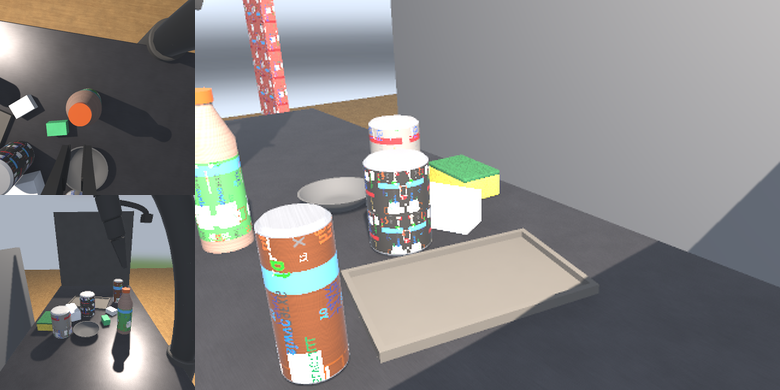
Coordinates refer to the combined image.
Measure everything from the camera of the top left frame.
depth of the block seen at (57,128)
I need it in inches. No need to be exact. roughly 15 inches
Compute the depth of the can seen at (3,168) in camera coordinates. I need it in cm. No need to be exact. roughly 31 centimetres
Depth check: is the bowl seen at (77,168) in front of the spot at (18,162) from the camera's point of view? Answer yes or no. no
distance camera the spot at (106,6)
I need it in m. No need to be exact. roughly 1.12 metres
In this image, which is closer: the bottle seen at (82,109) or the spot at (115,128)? the bottle seen at (82,109)
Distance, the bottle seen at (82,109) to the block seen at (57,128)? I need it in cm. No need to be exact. roughly 19 centimetres
